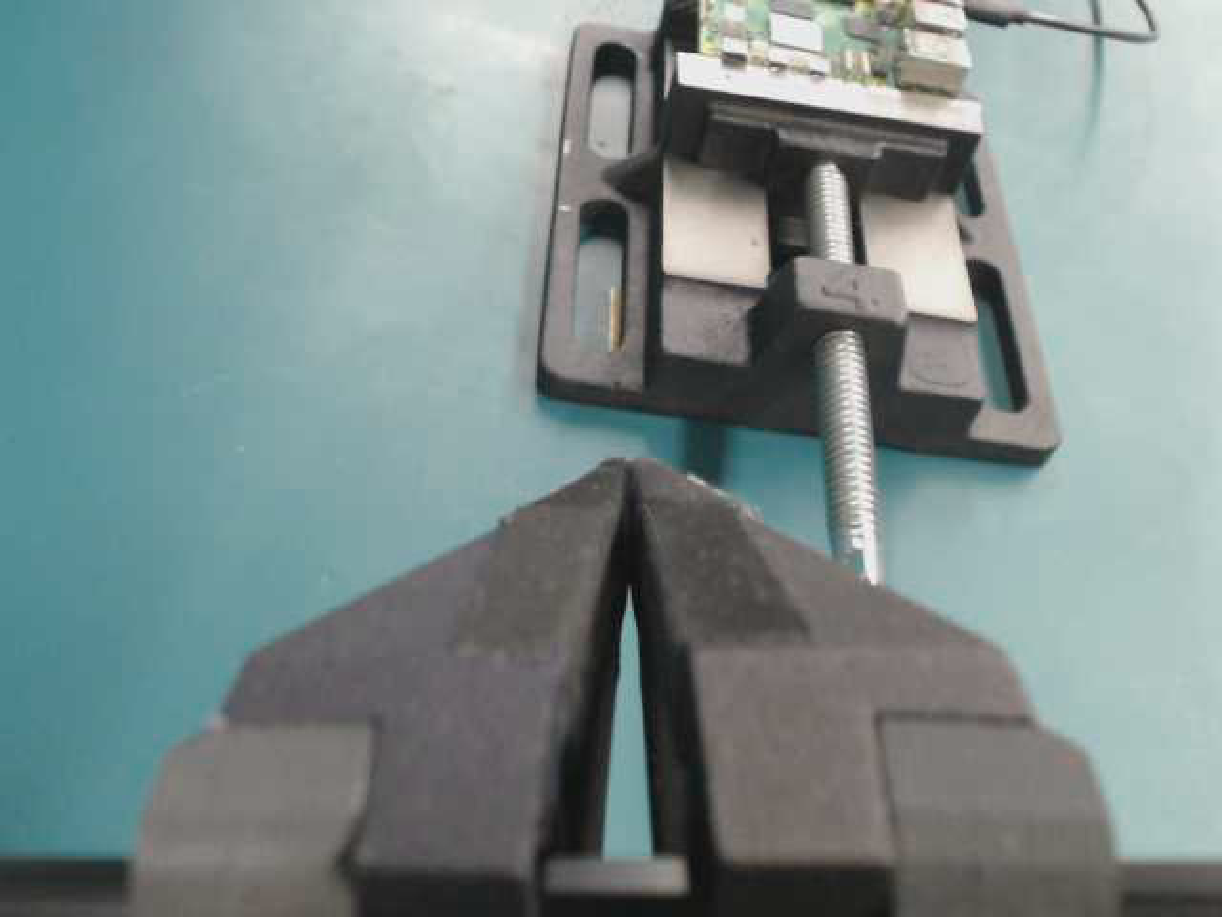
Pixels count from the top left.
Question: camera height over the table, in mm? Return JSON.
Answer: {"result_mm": 273}

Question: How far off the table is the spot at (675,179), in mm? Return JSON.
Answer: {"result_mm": 29}

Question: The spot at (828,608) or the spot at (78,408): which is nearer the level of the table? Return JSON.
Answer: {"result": "spot at (78,408)"}

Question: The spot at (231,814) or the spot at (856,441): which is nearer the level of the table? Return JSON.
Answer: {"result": "spot at (856,441)"}

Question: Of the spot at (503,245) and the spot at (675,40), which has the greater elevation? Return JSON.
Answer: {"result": "spot at (675,40)"}

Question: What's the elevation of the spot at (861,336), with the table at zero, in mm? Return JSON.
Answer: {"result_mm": 46}

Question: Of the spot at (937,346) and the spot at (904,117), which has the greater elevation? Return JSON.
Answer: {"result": "spot at (904,117)"}

